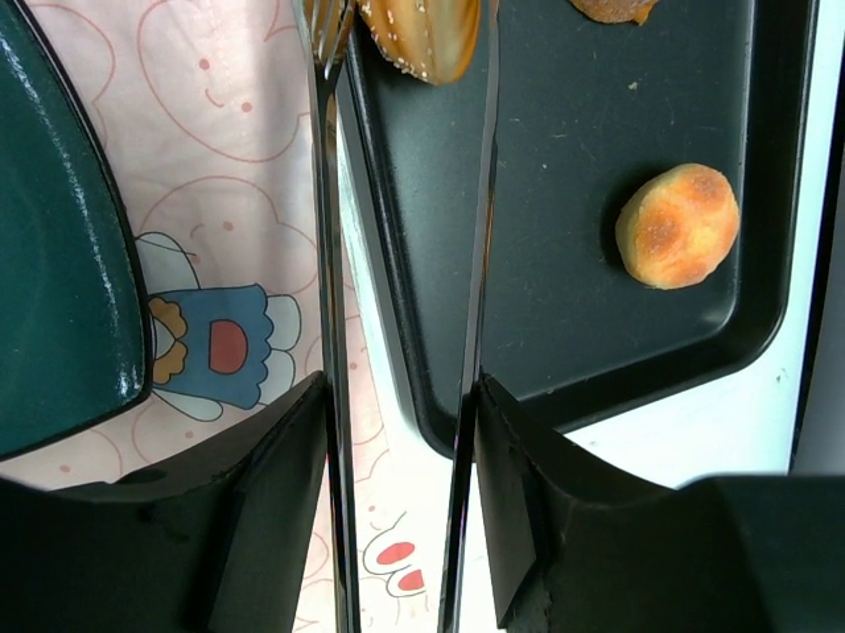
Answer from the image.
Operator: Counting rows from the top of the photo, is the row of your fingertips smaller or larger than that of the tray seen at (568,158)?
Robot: The row number is larger for the fingertips.
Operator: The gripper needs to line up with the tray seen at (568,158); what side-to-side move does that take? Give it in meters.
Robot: Probably 0.079 meters to the right.
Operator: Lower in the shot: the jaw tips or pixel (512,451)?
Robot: In the shot, pixel (512,451) appears lower than the jaw tips.
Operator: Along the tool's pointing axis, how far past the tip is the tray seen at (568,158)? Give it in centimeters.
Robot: Around 15.0 centimeters forward.
